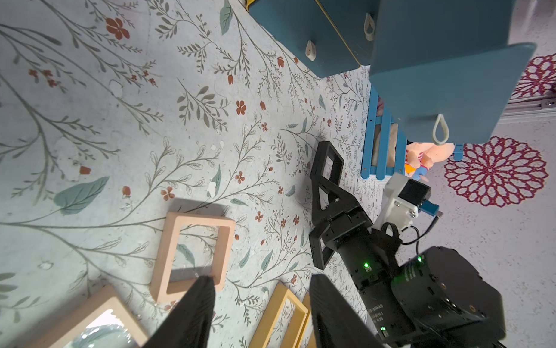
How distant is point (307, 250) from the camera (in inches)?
14.11

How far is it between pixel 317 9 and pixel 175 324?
0.923ft

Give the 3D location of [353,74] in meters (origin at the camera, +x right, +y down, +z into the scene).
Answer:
(0.166, -0.208, 0.457)

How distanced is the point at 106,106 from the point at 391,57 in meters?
0.197

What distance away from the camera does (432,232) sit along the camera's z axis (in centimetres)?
73.5

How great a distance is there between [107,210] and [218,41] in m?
0.179

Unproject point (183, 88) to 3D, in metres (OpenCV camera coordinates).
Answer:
(-0.088, -0.074, 0.181)

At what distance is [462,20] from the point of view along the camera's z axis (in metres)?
0.109

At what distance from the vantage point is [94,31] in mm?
132

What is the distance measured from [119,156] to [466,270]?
0.325 meters

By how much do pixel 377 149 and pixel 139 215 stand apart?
576mm

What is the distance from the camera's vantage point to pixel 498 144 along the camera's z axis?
0.700m

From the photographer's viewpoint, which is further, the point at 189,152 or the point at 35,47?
the point at 189,152

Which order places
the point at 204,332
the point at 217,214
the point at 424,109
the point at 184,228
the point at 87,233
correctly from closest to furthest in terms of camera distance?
the point at 204,332 → the point at 87,233 → the point at 424,109 → the point at 184,228 → the point at 217,214

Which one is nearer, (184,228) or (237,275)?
(184,228)

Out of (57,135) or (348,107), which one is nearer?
(57,135)

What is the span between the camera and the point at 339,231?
29.0 cm

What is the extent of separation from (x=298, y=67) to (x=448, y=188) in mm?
741

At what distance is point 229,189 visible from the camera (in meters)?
0.228

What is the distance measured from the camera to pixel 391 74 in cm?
13.1

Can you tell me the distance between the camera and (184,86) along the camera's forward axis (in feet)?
0.597

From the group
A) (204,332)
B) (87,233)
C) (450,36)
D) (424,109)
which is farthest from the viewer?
(424,109)

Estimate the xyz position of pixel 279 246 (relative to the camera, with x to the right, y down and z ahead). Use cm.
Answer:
(0.0, 10.0, 30.1)
